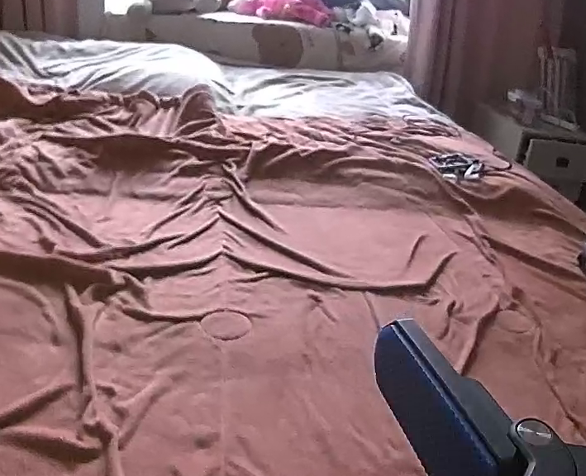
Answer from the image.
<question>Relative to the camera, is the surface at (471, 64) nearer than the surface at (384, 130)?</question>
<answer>Nope</answer>
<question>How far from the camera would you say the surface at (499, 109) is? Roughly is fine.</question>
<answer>1.8 metres</answer>
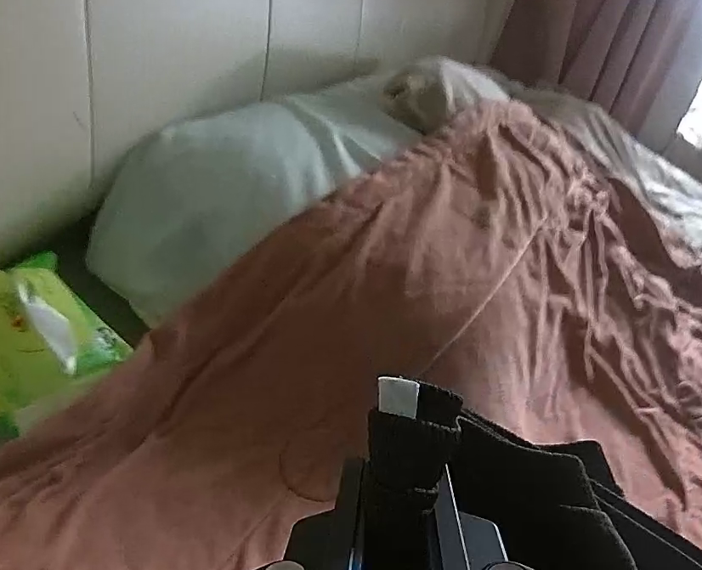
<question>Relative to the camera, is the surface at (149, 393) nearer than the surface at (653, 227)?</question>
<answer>Yep</answer>
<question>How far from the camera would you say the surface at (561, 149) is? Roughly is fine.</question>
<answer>0.6 metres</answer>
